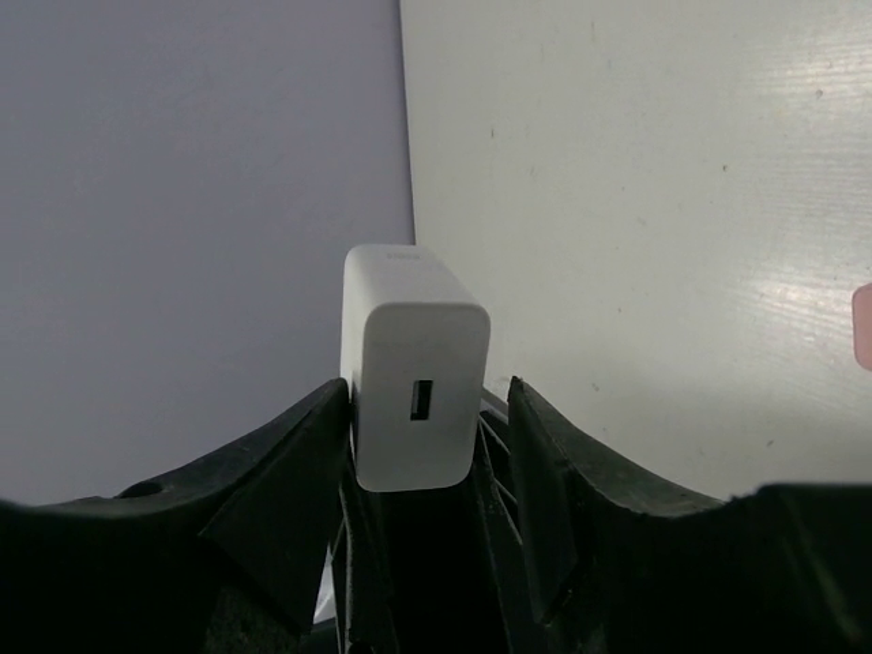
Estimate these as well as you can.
L/R offset to the white charger at pixel (416, 333): left 0.2 cm
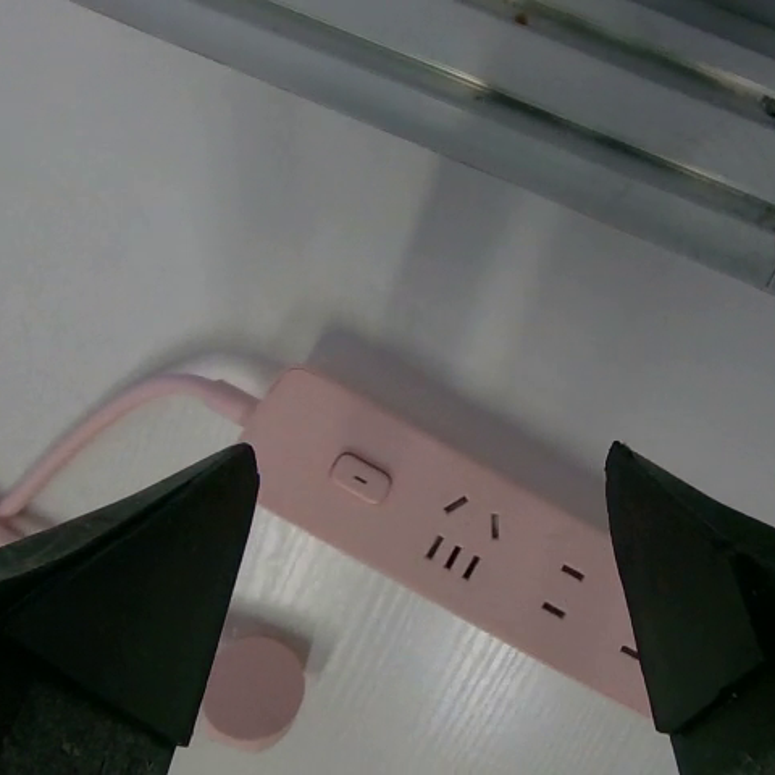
L/R offset to the long pink power strip at pixel (352, 475): left 2.6 cm
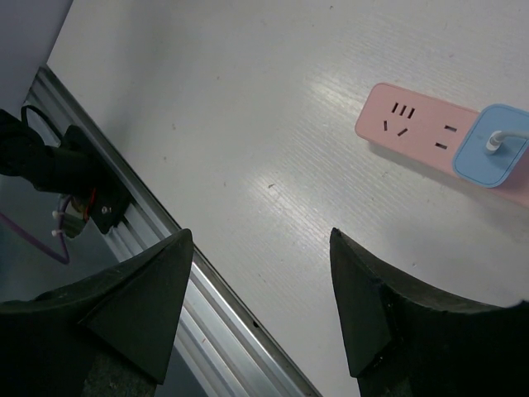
L/R offset to the pink power strip at pixel (423, 127): right 11.2 cm
